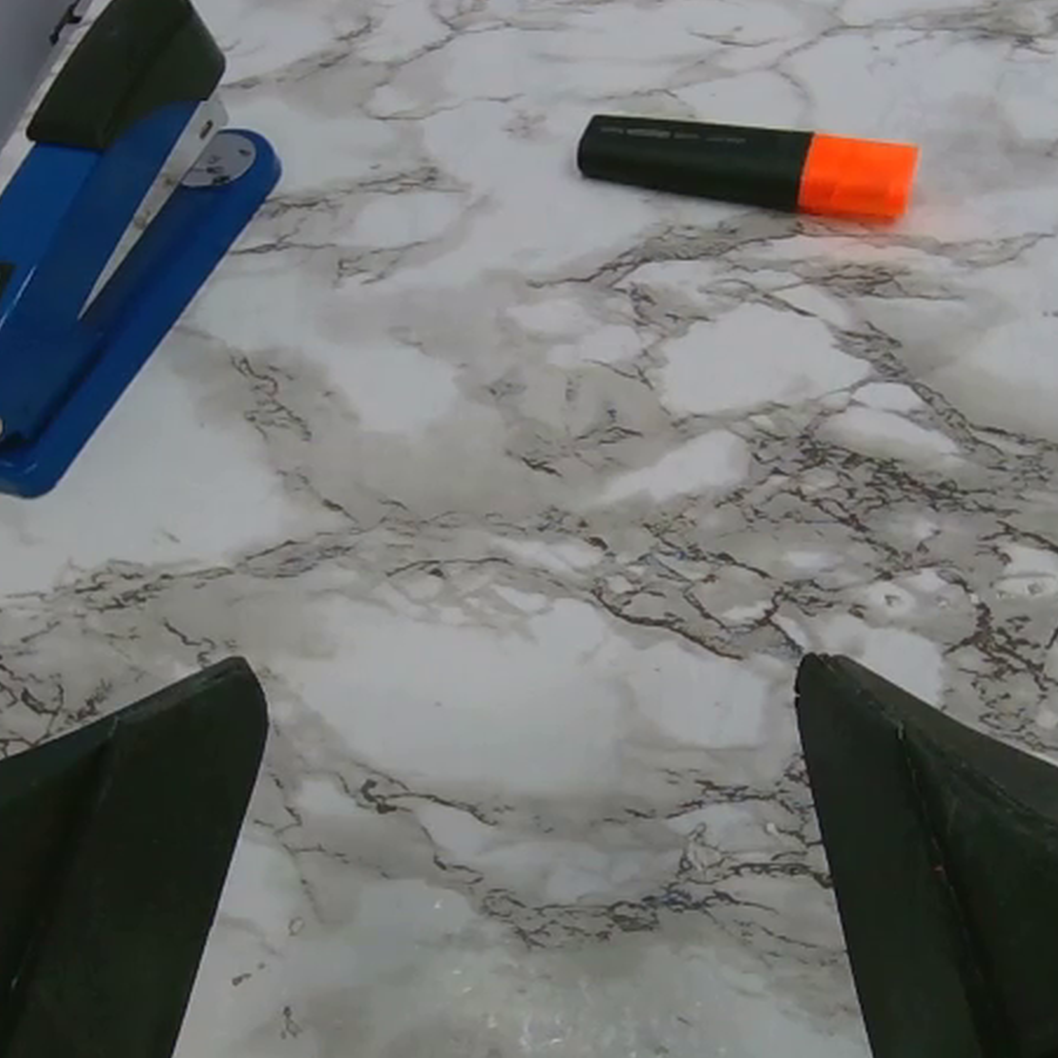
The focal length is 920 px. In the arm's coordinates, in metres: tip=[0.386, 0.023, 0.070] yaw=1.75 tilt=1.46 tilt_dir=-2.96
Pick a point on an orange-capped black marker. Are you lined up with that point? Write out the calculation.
Orange-capped black marker: pixel (749, 165)
Where the gripper would land, going straight down: (554, 799)
Gap right in the picture ≈ 0.061 m
Gap up in the picture ≈ 0.191 m
Picture right, in the arm's axes = (cos(yaw), sin(yaw)) = (cos(1.75), sin(1.75)) = (-0.178, 0.984)
Picture up, in the arm's axes = (-sin(yaw), cos(yaw)) = (-0.984, -0.178)
Move = gap right × picture right + gap up × picture up = 0.061 × (-0.178, 0.984) + 0.191 × (-0.984, -0.178) = (-0.199, 0.026) m
Goal = tip + move = (0.386, 0.023) + (-0.199, 0.026) = (0.187, 0.049) m
Distance to move = √((-0.199)² + 0.026²) = 0.201 m
Lined up (within 0.02 m)? 0.201 ≥ 0.02, so no
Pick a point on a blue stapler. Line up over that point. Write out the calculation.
Blue stapler: pixel (85, 235)
Where the gripper would land, going straight down: (554, 799)
Gap right in the picture ≈ -0.125 m
Gap up in the picture ≈ 0.146 m
Picture right, in the arm's axes = (cos(yaw), sin(yaw)) = (cos(1.75), sin(1.75)) = (-0.178, 0.984)
Picture up, in the arm's axes = (-sin(yaw), cos(yaw)) = (-0.984, -0.178)
Move = gap right × picture right + gap up × picture up = -0.125 × (-0.178, 0.984) + 0.146 × (-0.984, -0.178) = (-0.121, -0.149) m
Goal = tip + move = (0.386, 0.023) + (-0.121, -0.149) = (0.265, -0.126) m
Distance to move = √((-0.121)² + (-0.149)²) = 0.192 m
Already lined up (within 0.02 m)? 0.192 ≥ 0.02, so no
